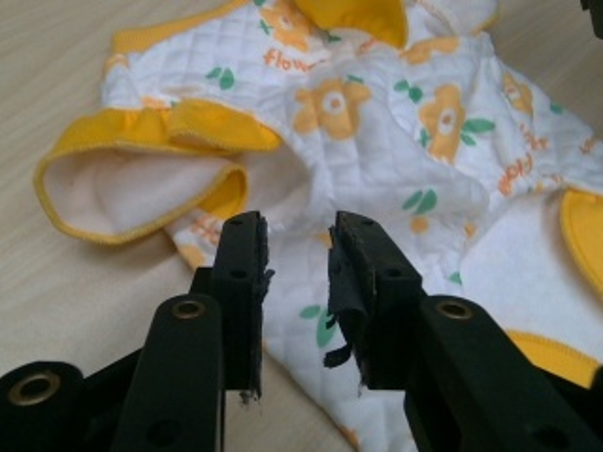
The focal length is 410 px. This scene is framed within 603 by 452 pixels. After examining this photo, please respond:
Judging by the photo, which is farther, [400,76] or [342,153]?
[400,76]

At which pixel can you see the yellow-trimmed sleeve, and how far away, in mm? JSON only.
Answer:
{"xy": [138, 179], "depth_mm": 144}

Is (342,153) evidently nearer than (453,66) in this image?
Yes

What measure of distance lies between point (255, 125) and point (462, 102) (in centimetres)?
8.9

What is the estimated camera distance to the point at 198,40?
177mm

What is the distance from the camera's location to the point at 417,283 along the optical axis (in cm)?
7.8

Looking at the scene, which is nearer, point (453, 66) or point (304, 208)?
point (304, 208)

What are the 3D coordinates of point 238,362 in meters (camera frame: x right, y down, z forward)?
(-0.012, 0.026, 0.077)

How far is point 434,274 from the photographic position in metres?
0.16

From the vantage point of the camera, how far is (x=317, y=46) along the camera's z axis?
0.635 ft

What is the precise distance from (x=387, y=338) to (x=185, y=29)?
16.3 cm

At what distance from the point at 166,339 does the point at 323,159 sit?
3.79 inches

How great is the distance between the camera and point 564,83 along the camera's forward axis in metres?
0.24

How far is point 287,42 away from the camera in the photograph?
7.36 inches

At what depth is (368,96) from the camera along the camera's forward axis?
150 millimetres

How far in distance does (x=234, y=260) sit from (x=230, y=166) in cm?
7.3

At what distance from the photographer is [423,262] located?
15.9 centimetres

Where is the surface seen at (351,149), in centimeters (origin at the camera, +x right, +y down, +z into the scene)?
(1.7, -2.7, 14.5)
